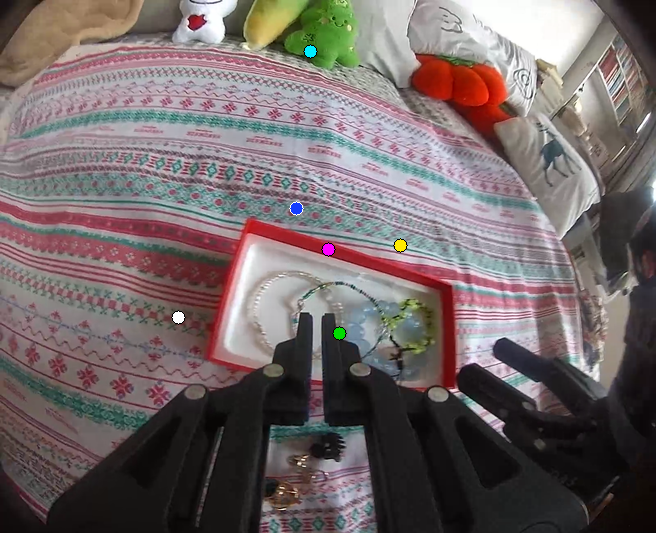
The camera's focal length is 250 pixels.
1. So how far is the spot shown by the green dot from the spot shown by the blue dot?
Approximately 4.6 inches
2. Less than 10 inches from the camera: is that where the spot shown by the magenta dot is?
Yep
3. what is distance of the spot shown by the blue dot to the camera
Approximately 8.9 inches
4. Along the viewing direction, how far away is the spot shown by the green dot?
Approximately 6.6 inches
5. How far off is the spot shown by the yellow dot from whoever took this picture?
Approximately 10.1 inches
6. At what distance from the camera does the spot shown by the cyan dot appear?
Approximately 15.1 inches
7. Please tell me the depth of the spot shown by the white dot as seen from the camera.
Approximately 6.4 inches
